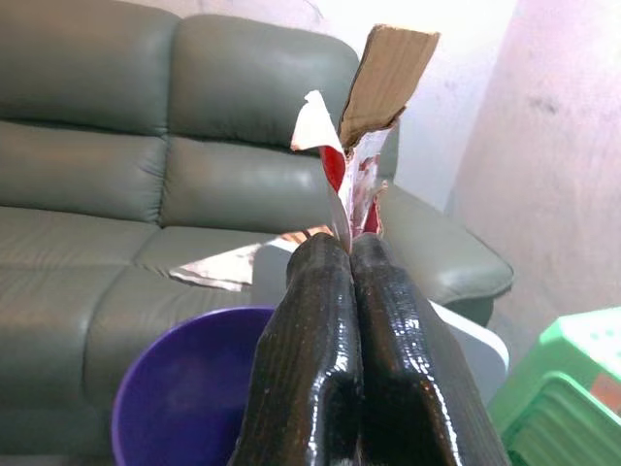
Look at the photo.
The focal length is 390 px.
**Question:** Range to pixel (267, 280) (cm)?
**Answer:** 63.0 centimeters

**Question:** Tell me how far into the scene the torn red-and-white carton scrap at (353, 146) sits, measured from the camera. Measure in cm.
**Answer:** 10.7 centimeters

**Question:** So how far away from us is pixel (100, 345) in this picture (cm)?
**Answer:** 67.7 centimeters

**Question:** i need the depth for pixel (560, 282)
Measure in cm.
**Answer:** 103.3 centimeters

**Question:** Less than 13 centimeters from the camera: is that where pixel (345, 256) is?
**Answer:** yes

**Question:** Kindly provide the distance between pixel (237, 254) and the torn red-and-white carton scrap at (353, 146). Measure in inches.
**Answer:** 33.7 inches

